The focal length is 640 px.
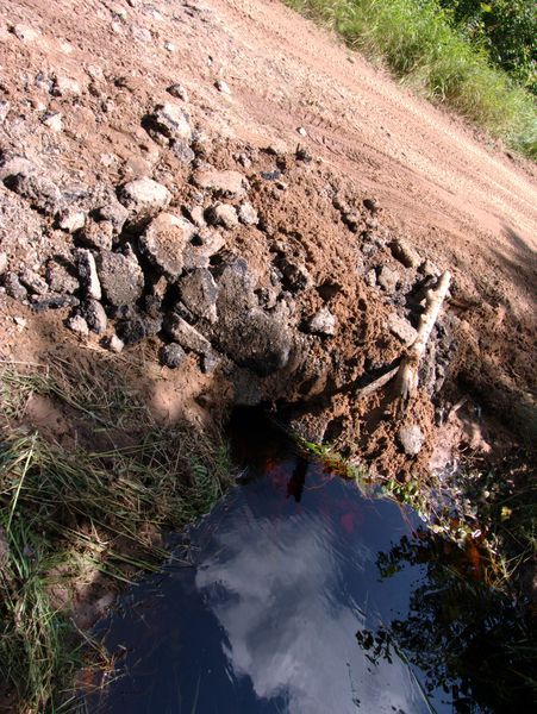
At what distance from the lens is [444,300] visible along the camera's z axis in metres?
4.43

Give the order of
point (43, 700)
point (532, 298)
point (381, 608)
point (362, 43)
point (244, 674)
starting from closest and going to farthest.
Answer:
point (43, 700), point (244, 674), point (381, 608), point (532, 298), point (362, 43)

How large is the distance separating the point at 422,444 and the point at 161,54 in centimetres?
319

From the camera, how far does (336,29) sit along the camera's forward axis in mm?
6668

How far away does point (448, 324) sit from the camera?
4285mm

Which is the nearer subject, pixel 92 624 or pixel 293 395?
pixel 92 624

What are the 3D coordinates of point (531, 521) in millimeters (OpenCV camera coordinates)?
(1610, 1009, 3920)

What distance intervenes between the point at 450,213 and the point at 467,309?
111cm

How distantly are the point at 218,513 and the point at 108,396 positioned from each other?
0.83 m

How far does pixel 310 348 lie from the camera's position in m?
3.70

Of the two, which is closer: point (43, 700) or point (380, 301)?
point (43, 700)

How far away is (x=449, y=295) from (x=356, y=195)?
96 centimetres

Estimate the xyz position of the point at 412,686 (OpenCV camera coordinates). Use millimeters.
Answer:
(693, 1583, 3080)

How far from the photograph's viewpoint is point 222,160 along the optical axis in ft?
13.1

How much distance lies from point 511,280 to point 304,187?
1949 millimetres

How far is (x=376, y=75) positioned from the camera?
6641mm

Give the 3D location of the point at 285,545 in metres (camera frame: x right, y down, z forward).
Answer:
(0.09, 0.97, 3.30)

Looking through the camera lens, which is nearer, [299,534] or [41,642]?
[41,642]

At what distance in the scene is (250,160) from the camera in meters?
4.17

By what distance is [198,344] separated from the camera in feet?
11.1

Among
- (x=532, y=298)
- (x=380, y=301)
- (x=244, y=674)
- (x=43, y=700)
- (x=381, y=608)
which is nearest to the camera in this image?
(x=43, y=700)

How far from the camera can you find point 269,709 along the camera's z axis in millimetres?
2717

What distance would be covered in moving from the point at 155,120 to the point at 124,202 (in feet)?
2.47
